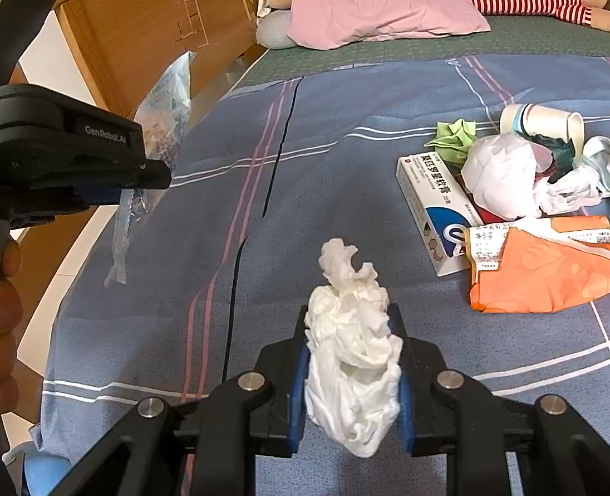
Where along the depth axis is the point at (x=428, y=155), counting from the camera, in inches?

Approximately 12.5in.

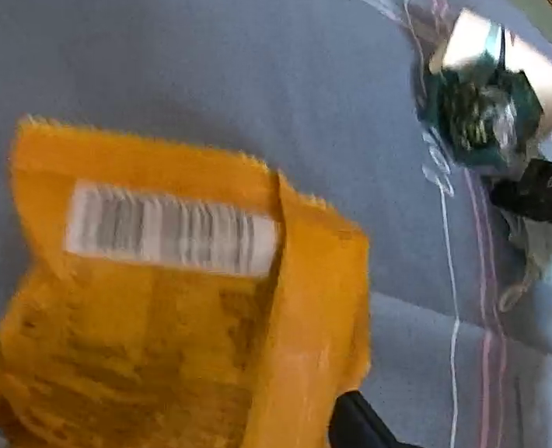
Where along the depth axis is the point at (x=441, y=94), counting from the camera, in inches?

Approximately 10.6in.

